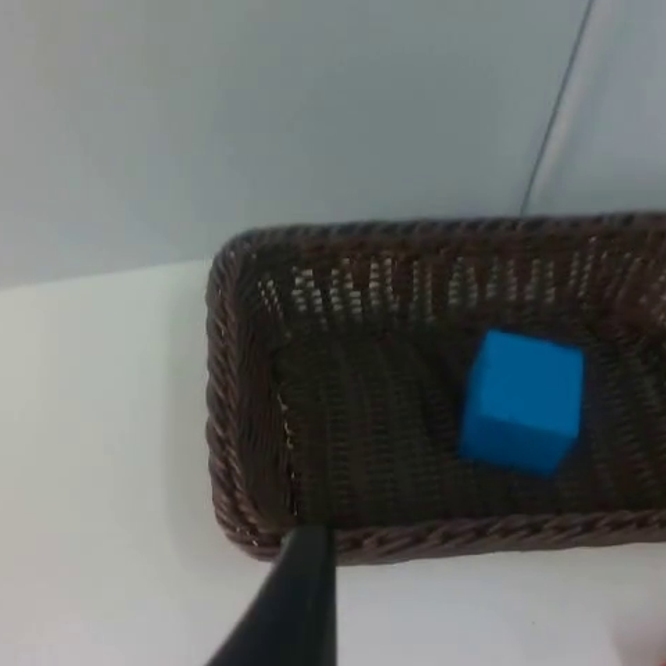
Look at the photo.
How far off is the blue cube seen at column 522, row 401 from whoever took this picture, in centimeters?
41.1 centimeters
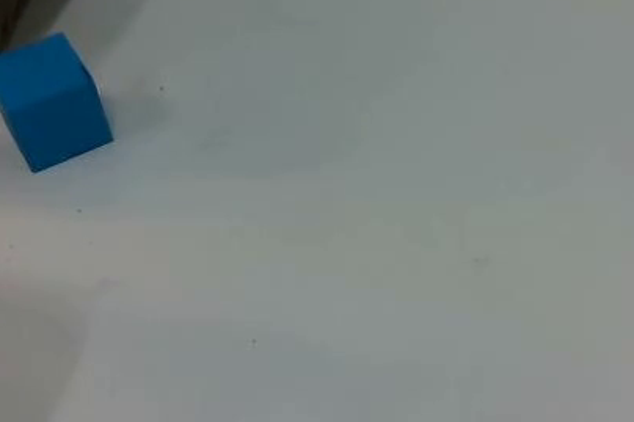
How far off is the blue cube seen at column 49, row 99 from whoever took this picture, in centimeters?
52.1 centimeters
